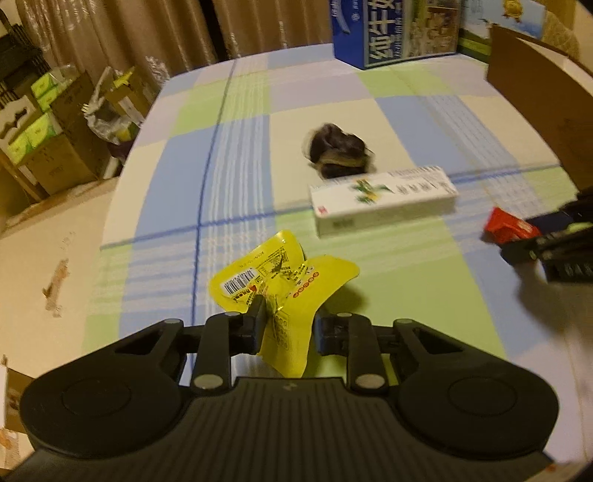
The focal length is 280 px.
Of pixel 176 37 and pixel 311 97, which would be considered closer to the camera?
pixel 311 97

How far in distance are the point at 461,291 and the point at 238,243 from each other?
0.604ft

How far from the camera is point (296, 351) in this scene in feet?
0.427

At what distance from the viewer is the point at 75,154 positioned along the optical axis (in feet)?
2.425

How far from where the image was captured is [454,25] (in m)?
0.372

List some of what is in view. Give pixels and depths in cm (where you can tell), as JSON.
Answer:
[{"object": "checked cloth", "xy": [230, 167], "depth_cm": 29.0}, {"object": "crumpled yellow packet", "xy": [282, 282]}]

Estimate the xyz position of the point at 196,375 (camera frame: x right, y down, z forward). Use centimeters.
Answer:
(-2.4, 3.6, 6.2)

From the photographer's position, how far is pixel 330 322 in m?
0.107

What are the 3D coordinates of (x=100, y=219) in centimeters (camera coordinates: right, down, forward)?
(-57.6, -4.9, 70.0)

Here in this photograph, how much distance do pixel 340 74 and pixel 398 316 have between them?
388 millimetres

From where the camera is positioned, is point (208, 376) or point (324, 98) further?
point (324, 98)

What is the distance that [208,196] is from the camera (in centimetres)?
26.9

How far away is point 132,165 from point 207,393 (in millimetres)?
361

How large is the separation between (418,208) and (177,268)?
0.210 metres

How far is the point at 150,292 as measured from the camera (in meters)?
0.215

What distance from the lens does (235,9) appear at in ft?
3.257

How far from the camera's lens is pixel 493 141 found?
0.267 meters

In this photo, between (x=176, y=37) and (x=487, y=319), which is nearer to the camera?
(x=487, y=319)
